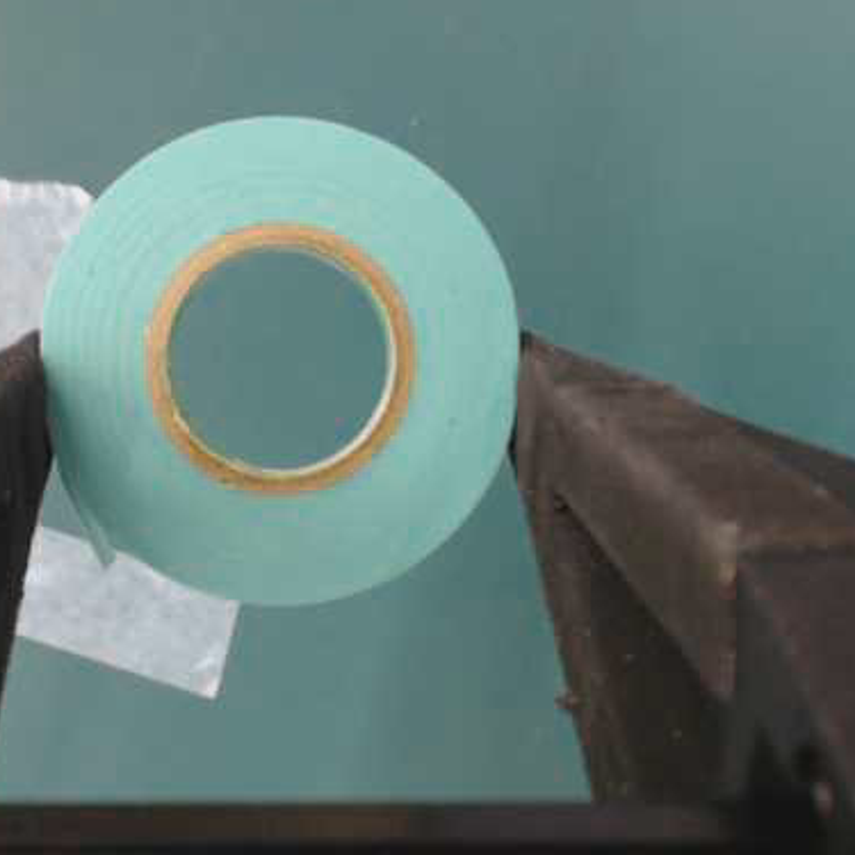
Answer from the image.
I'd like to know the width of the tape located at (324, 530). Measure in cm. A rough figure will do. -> ~5 cm
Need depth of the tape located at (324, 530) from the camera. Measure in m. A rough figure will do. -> ~0.15 m
